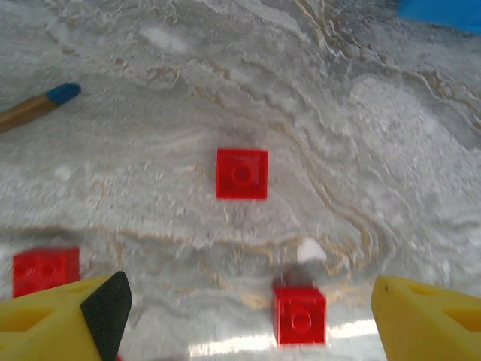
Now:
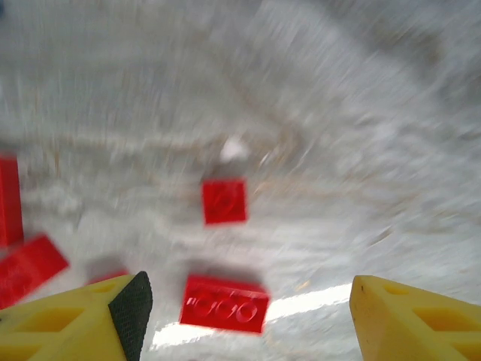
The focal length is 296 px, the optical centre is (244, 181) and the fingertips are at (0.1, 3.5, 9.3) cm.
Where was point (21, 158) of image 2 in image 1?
[83, 249]
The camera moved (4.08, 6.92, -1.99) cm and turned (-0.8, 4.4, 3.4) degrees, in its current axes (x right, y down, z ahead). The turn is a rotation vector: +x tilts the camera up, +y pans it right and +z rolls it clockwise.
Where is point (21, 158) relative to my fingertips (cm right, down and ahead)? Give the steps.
In image 1: (83, 249)
Lens distortion: small
With the camera's turn undone = (83, 249) rotated by (0.8, -4.4, -3.4) degrees = (57, 258)
Shift in y = 258 - 158 = 100 px
Pixels from centre = 258 - 181 = 77 px
Depth = (focal length · move down - pixels from centre · move ahead) / shift = (296 · 6.92 - 77 · (-1.99)) / 100 = (2048.32 - (-153.23)) / 100 = 2201.55 / 100 = 22.0 cm
Right of the camera ≈ -16.8 cm
Down from the camera ≈ -1.7 cm
Offset = (right, down, depth) - fingertips = (-16.8, -1.7, 22.0) - (0.1, 3.5, 9.3) = (-16.9, -5.2, 12.7) cm
Between the fingers? no
